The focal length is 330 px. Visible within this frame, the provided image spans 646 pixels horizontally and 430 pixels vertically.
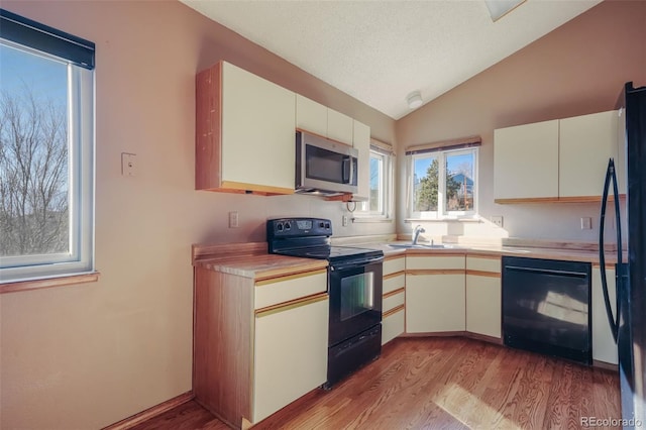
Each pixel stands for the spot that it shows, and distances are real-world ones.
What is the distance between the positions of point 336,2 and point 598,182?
95.2 inches

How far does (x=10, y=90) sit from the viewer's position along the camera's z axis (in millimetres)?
1441

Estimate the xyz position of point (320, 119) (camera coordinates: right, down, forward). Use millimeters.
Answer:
(-19, -717, 2465)

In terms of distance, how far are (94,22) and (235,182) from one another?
102cm

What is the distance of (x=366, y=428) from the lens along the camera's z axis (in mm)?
1750

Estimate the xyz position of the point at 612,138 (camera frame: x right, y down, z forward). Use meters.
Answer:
(2.24, -0.59, 2.54)

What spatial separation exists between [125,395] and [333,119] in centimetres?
221

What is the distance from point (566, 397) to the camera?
2051mm

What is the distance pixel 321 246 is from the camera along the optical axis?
2.74 metres

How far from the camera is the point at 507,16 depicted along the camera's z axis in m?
2.68

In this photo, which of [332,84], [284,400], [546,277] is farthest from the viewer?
[332,84]

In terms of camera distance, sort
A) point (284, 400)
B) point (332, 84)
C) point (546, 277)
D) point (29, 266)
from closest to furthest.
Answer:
point (29, 266) → point (284, 400) → point (546, 277) → point (332, 84)

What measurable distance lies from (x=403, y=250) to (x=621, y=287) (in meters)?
1.51

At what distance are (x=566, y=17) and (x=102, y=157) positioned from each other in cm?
382

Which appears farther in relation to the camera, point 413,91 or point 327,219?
point 413,91

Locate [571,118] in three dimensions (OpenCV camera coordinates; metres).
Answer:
(2.05, -0.79, 2.70)

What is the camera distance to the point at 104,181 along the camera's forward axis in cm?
165

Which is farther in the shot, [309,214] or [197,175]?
[309,214]

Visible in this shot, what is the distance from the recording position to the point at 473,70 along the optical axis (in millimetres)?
3369

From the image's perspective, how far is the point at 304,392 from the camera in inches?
75.5

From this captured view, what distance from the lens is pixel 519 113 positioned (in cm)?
321

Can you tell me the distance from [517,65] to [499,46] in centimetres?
33
